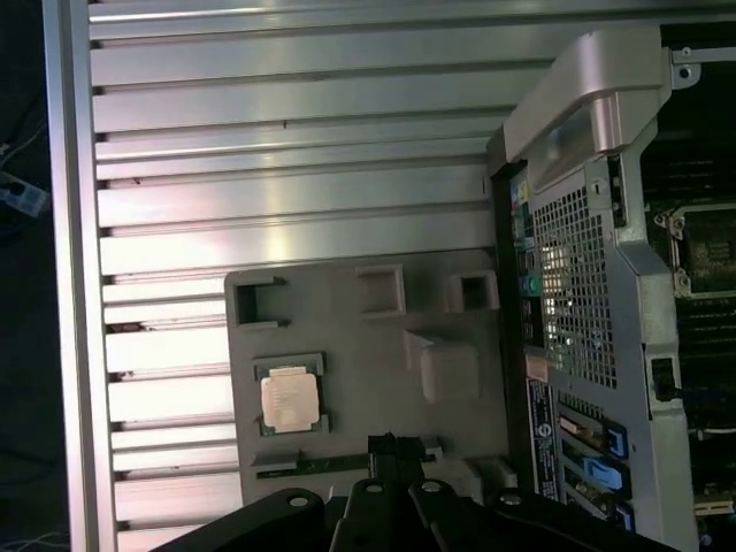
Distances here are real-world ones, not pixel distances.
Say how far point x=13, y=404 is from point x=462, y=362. about 134.7 cm
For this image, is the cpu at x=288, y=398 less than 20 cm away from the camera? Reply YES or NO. NO
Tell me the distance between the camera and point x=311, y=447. about 36.2 cm
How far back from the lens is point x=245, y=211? about 37.4 cm
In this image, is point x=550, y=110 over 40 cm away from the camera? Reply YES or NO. NO
